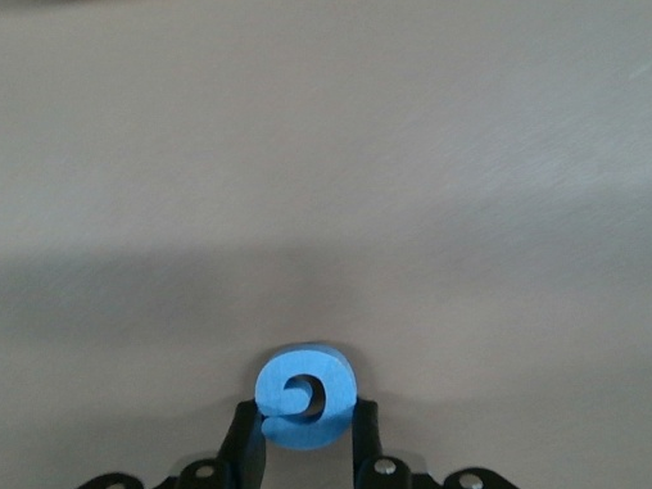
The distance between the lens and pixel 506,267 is 16cm.
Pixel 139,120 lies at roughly 17cm from the camera.
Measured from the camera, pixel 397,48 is 16cm away.
